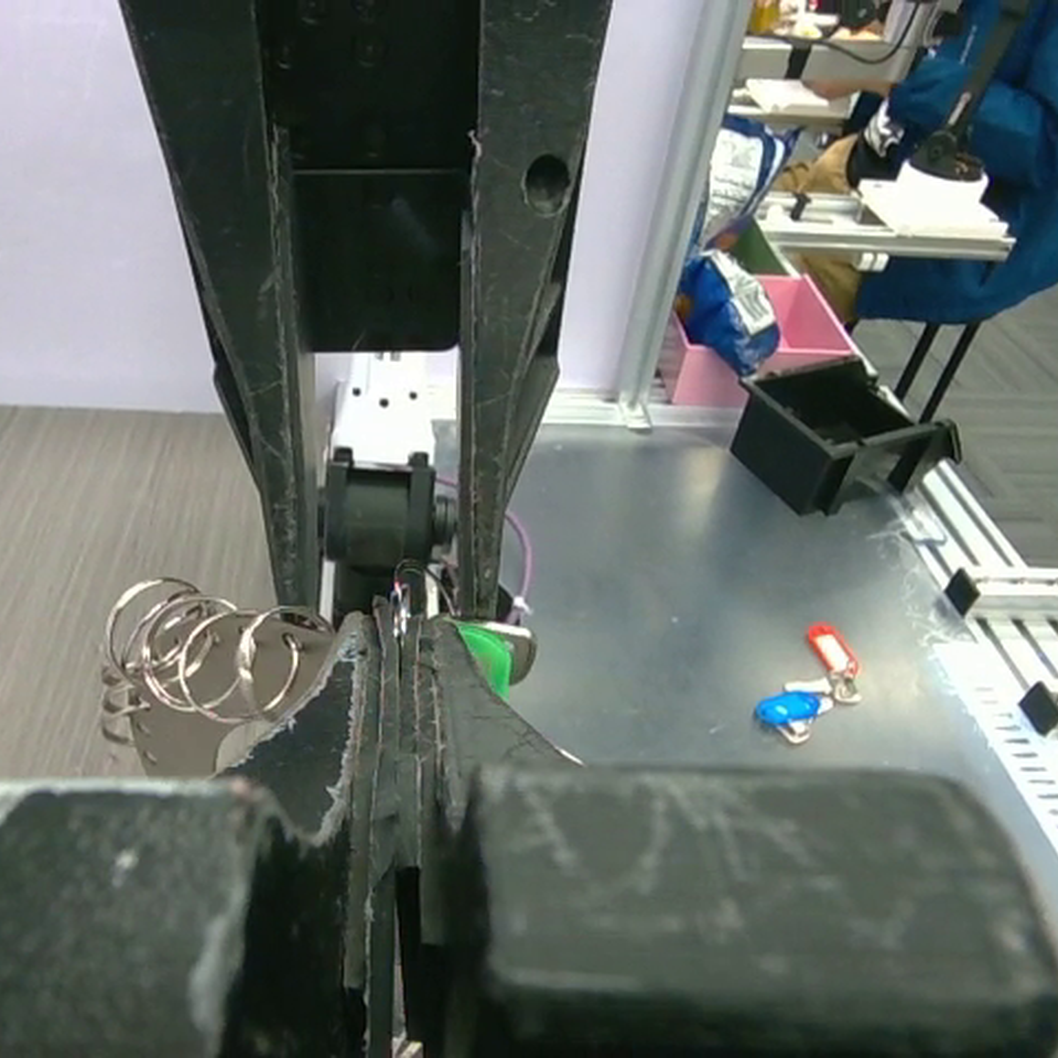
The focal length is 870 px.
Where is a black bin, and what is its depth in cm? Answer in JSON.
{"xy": [825, 406], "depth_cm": 80.9}
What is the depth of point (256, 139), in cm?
14.3
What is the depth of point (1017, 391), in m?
2.42
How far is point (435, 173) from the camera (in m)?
0.17
